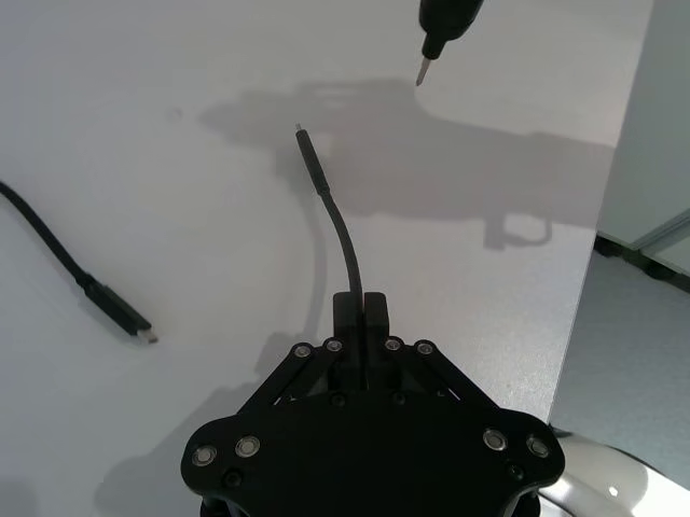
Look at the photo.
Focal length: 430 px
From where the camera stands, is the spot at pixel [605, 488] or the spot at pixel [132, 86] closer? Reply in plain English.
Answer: The closer one is the spot at pixel [132, 86].
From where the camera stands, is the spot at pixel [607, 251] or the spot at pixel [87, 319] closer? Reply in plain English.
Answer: The closer one is the spot at pixel [87, 319].
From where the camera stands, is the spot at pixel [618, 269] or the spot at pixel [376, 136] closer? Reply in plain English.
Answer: The closer one is the spot at pixel [376, 136].
